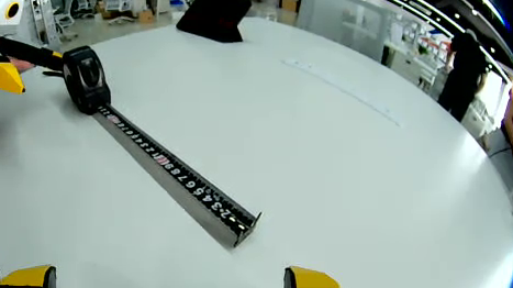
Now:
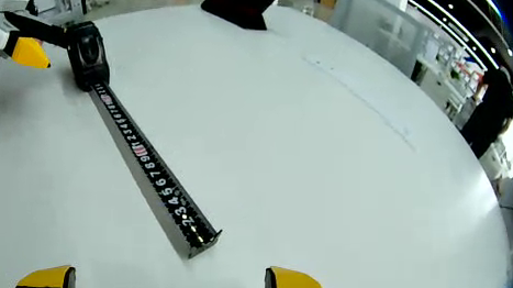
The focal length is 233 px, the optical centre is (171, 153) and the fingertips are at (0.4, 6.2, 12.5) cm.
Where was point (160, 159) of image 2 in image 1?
[184, 164]
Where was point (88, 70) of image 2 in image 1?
[90, 93]
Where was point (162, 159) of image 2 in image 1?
[185, 164]
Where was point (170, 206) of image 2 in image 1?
[206, 203]
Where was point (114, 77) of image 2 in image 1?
[114, 99]
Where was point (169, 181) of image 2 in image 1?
[198, 182]
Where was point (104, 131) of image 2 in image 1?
[118, 148]
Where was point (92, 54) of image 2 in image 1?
[94, 76]
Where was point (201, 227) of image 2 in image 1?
[239, 216]
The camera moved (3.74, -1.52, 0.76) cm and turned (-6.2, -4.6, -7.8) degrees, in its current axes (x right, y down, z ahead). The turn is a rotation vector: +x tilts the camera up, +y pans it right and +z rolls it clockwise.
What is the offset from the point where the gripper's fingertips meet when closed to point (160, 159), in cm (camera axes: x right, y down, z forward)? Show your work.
Same point in image 1: (184, 164)
Lens distortion: small
With the camera's turn undone = (184, 164) rotated by (6.2, 4.6, 7.8) degrees = (203, 142)
Parallax in x = 203 - 160 = 43 px
Pixels from centre = 203 - 171 = 32 px
Depth = (focal length * move right - pixels from centre * move ahead) / parallax = (233 * 3.74 - 32 * 0.76) / 43 = (871.42 - 24.32) / 43 = 847.1 / 43 = 19.7 cm
Right of the camera = (x - centre x) * depth / focal length = (160 - 171) * 19.7 / 233 = -0.9 cm
Down from the camera = (y - centre y) * depth / focal length = (159 - 153) * 19.7 / 233 = 0.5 cm
Offset = (right, down, depth) - fingertips = (-0.9, 0.5, 19.7) - (0.4, 6.2, 12.5) = (-1.3, -5.7, 7.2) cm
Between the fingers? no
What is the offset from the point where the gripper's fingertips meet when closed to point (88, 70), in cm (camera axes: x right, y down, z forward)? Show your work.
Same point in image 1: (90, 93)
Lens distortion: too large to triangulate
Estimated depth ≈ 27.3 cm
Right of the camera ≈ -10.6 cm
Down from the camera ≈ -10.6 cm
Offset = (right, down, depth) - fingertips = (-10.6, -10.6, 27.3) - (0.4, 6.2, 12.5) = (-11.0, -16.8, 14.8) cm
Between the fingers? no
